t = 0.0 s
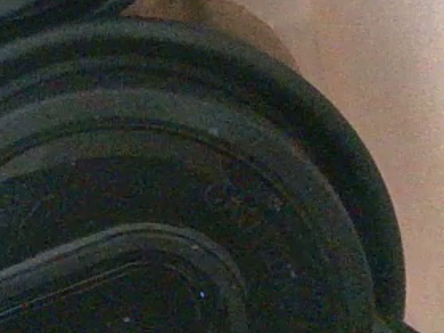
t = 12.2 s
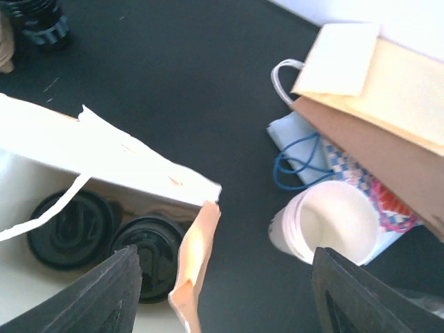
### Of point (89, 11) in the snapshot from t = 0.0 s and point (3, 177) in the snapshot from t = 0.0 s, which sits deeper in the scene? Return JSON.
{"value": "point (89, 11) in the snapshot from t = 0.0 s"}

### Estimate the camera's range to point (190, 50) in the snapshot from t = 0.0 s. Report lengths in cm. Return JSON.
{"value_cm": 9.3}

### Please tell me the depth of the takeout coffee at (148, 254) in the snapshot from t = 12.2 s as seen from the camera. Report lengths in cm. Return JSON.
{"value_cm": 26.9}

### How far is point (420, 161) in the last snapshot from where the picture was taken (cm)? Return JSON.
{"value_cm": 42.6}

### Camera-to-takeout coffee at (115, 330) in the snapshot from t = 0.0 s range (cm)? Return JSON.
{"value_cm": 8.9}

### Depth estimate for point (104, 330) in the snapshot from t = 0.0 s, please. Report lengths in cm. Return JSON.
{"value_cm": 8.9}

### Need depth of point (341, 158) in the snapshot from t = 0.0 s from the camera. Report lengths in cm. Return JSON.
{"value_cm": 10.2}

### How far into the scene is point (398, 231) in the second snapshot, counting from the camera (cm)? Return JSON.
{"value_cm": 39.9}

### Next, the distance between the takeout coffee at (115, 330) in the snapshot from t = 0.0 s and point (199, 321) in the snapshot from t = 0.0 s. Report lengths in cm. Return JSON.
{"value_cm": 1.2}

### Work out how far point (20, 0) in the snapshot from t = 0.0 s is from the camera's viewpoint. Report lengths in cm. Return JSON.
{"value_cm": 9.4}

